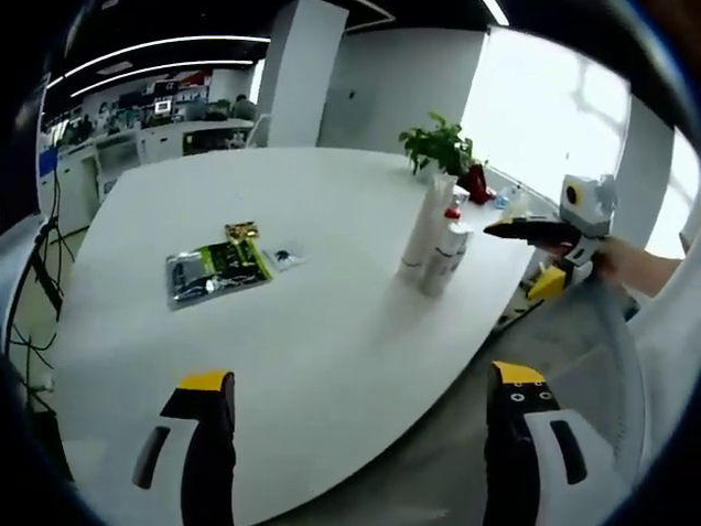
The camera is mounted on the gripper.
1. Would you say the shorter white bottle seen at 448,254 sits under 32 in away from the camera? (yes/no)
Yes
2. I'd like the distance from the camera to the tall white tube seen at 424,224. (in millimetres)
335 mm
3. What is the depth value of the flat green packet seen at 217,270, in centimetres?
31.5 cm
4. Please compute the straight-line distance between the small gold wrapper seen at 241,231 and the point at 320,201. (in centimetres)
24.0 cm
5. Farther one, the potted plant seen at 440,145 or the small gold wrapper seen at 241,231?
The potted plant
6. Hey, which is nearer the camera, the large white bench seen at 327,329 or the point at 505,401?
The point at 505,401
